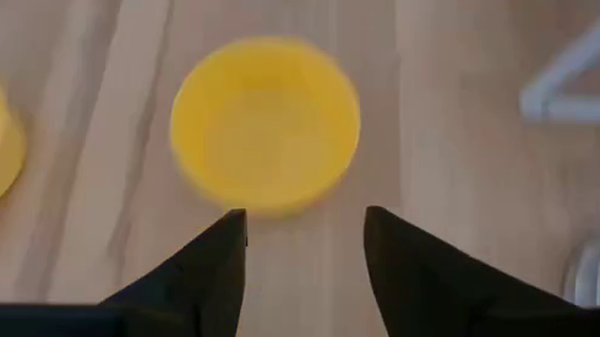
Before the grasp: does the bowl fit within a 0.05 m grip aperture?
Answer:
Nope
